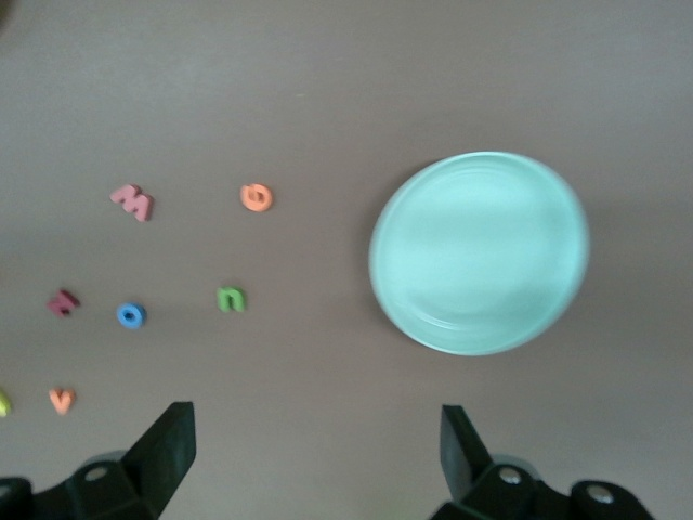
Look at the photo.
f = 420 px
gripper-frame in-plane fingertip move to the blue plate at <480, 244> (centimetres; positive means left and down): (-14, -5)
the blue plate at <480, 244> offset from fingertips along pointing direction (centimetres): 25
